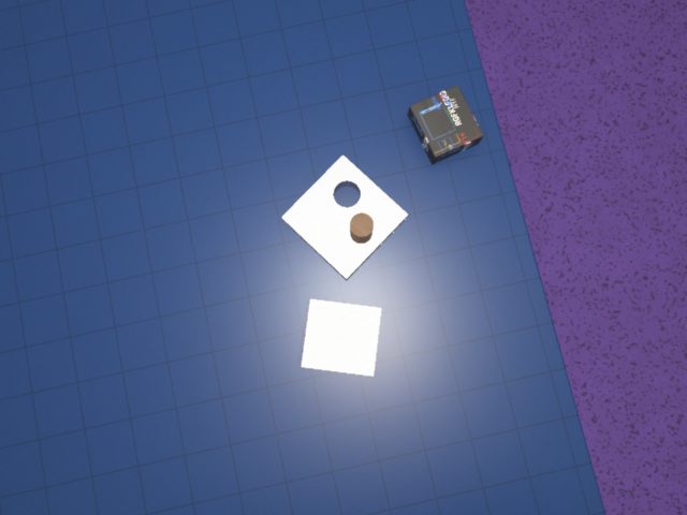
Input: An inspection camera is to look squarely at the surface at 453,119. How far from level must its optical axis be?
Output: roughly 90°
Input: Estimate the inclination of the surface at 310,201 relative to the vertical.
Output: roughly 90°
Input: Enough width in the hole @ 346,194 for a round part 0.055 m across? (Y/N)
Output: N
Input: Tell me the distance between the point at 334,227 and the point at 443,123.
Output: roughly 0.165 m
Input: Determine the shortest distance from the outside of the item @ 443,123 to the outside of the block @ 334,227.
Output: roughly 0.065 m
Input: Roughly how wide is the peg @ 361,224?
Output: roughly 0.025 m
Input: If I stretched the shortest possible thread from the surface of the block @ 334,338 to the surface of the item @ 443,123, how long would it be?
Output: roughly 0.175 m
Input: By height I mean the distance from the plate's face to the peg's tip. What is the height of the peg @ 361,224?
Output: roughly 0.046 m
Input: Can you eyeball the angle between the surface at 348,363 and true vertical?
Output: roughly 90°
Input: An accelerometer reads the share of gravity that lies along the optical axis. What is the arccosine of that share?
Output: roughly 8°
